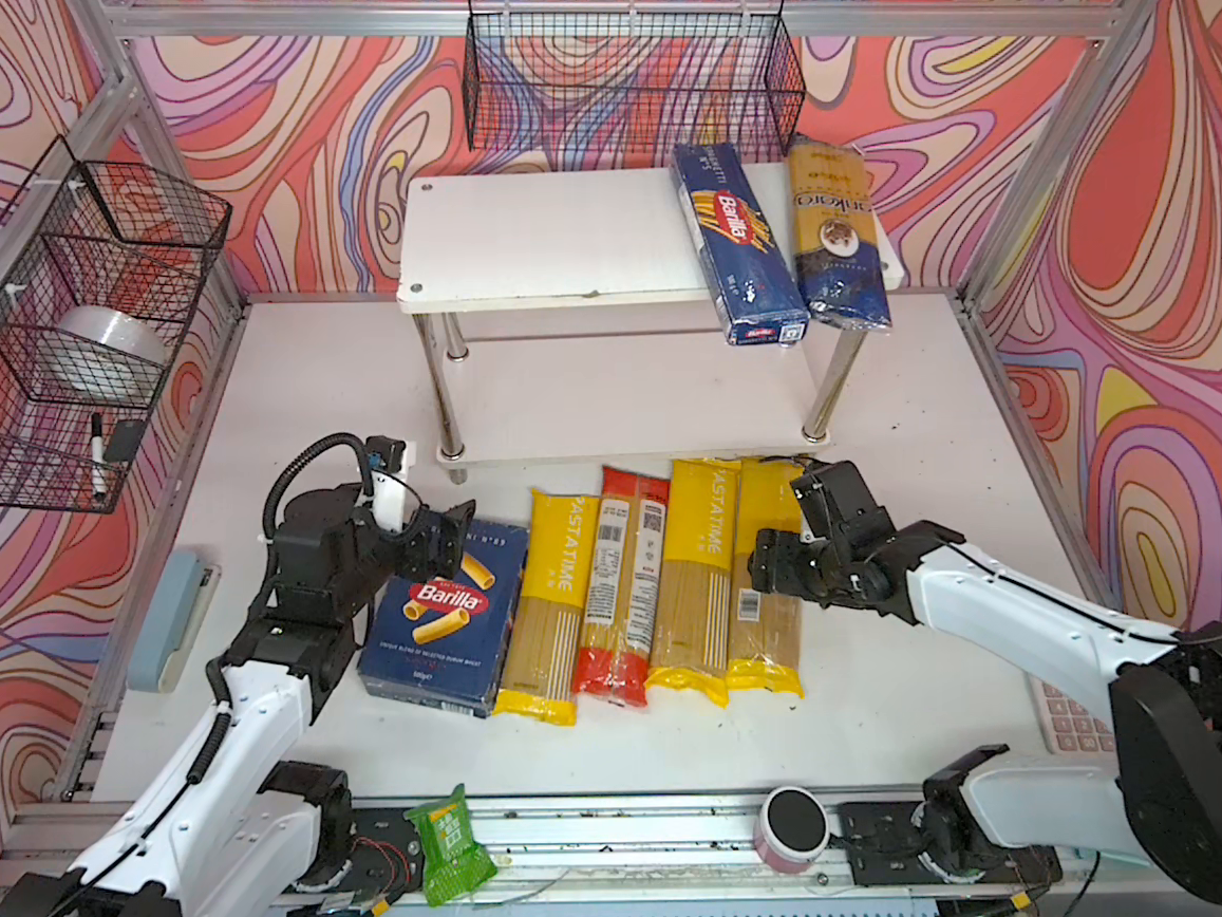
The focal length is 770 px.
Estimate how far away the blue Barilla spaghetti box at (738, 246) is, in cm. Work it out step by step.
True span ≈ 8.3 cm
Edge pixels: (699, 257), (778, 235)
Apparent span = √((778 − 699)² + (257 − 235)²) = 82 px
Distance = focal length × true span ÷ apparent span = 770 × 8.3 ÷ 82 = 77.9 cm
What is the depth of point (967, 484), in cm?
102.5
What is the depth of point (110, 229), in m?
0.90
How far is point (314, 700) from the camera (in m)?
0.60
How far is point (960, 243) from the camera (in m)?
1.23
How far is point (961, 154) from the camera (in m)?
1.10
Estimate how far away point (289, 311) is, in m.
1.26
